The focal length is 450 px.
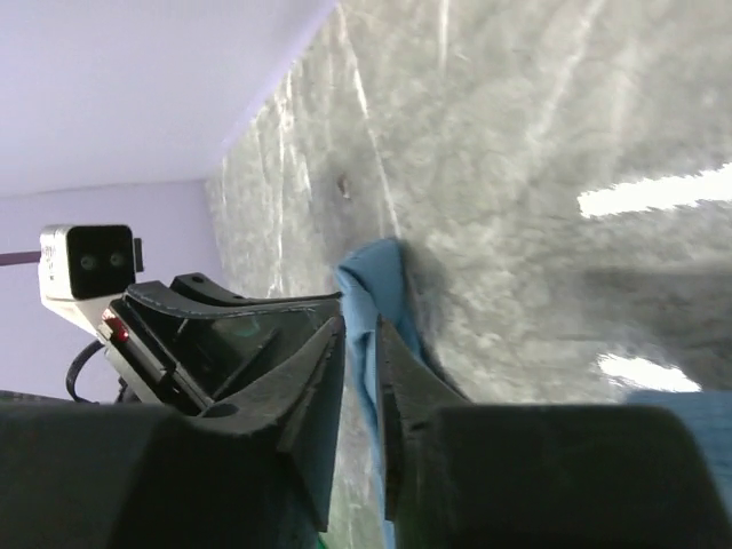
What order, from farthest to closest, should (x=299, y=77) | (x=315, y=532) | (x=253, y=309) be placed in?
1. (x=299, y=77)
2. (x=253, y=309)
3. (x=315, y=532)

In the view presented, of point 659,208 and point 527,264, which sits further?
point 527,264

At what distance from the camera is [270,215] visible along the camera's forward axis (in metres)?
0.414

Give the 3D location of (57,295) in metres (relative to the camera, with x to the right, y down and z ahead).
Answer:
(-0.181, 0.013, 0.253)

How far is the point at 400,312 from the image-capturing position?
224 mm

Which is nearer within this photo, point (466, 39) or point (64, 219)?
point (466, 39)

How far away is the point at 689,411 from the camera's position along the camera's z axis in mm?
108

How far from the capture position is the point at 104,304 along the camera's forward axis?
0.849 feet

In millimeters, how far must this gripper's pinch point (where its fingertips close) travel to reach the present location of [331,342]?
31

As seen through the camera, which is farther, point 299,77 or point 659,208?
point 299,77

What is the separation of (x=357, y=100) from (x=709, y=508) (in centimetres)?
22.8

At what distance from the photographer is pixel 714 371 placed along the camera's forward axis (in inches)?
4.20

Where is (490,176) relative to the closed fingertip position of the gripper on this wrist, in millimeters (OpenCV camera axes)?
(46, -52, 9)

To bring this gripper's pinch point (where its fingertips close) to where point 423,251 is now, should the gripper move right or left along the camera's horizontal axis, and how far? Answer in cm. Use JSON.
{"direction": "right", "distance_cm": 2.8}

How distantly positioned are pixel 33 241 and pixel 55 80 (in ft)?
1.595

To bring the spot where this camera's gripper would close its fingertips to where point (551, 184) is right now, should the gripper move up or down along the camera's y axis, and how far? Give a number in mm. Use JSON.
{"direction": "up", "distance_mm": 45}

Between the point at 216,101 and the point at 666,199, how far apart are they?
0.336m

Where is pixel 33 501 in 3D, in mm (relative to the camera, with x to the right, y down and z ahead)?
(-23, 15, 30)

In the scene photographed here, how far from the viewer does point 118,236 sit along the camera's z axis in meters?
0.269

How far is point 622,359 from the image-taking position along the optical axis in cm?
12.8

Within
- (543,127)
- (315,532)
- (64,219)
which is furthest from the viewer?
(64,219)

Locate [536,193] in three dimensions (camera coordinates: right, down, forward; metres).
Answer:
(0.051, -0.025, 0.142)

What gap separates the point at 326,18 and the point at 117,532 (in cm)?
26.2

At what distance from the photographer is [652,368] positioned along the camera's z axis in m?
0.120

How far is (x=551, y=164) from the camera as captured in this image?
135mm

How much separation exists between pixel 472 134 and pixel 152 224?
680 mm

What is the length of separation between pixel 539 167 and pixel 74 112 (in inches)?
13.47
